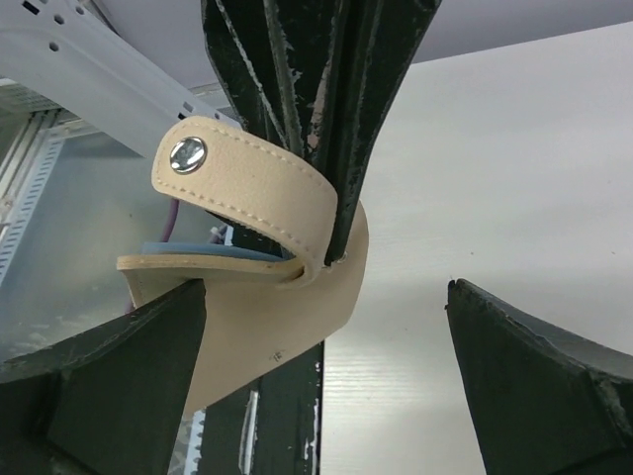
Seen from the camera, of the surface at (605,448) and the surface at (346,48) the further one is the surface at (346,48).
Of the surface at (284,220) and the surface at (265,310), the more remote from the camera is the surface at (265,310).
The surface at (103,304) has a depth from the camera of 52.9 cm.
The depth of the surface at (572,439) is 7.1 cm.
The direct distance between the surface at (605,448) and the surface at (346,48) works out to 9.0 cm.
